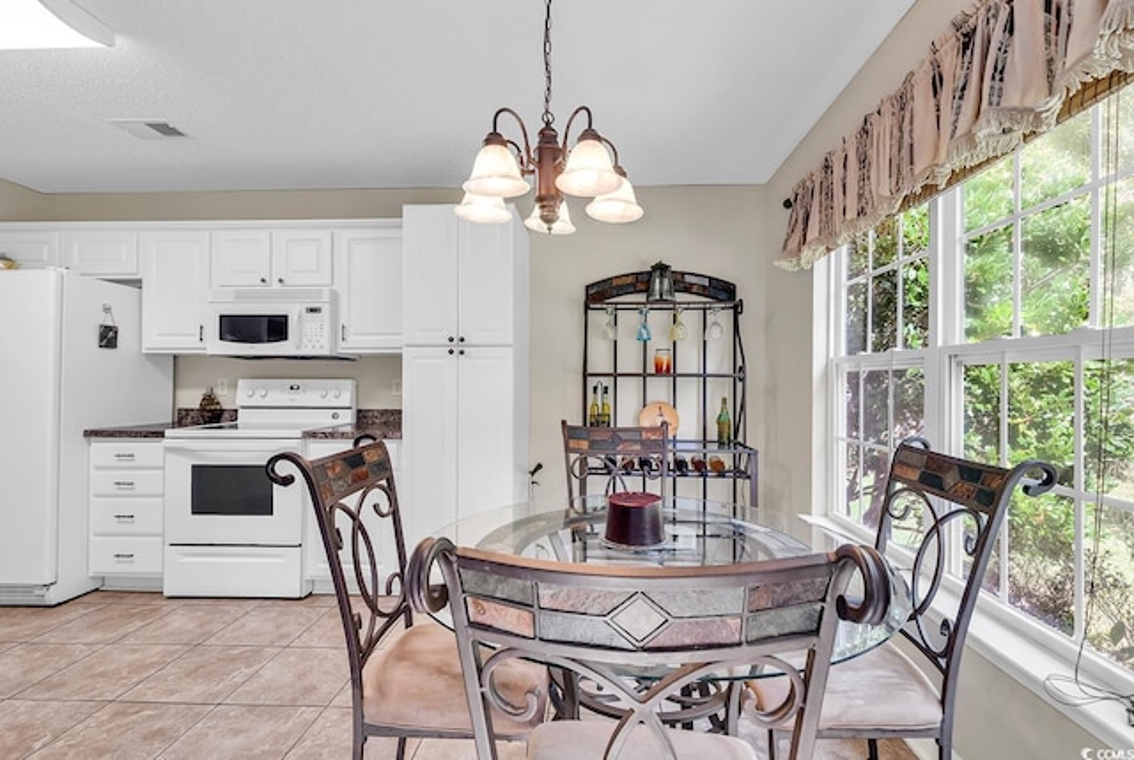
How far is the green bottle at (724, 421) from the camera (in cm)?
357.8
